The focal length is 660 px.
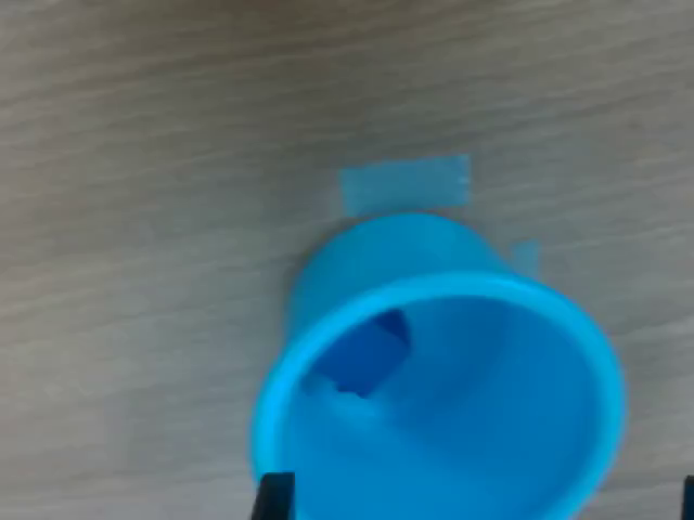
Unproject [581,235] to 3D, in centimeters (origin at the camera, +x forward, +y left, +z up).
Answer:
(24.0, -8.5, 1.0)

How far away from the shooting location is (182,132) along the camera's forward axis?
0.212 m

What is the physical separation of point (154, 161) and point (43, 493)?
5.66 inches

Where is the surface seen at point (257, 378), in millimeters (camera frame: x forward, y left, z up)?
(251, 33, -44)

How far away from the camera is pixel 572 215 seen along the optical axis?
0.236 metres

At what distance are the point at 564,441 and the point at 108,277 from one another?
0.514ft

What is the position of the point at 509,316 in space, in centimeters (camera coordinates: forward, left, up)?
(23.1, -5.7, -1.9)

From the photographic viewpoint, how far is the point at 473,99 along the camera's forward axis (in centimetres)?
21.7

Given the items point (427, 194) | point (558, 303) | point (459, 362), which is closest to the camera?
point (558, 303)

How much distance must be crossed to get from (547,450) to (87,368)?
6.34 inches

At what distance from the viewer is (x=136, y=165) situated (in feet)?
0.705

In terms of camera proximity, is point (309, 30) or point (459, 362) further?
point (459, 362)

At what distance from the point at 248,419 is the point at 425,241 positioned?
111 mm

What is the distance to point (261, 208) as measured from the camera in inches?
8.84

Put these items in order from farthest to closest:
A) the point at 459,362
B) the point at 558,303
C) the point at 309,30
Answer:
the point at 459,362, the point at 309,30, the point at 558,303

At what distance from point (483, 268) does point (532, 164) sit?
7.4cm

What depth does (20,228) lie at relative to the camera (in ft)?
0.721

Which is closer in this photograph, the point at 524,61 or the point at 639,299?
the point at 524,61

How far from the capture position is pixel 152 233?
0.224 m

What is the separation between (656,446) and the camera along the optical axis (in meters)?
0.283

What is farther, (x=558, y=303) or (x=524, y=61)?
(x=524, y=61)

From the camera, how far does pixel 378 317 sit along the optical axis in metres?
0.212

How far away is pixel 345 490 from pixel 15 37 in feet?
0.560
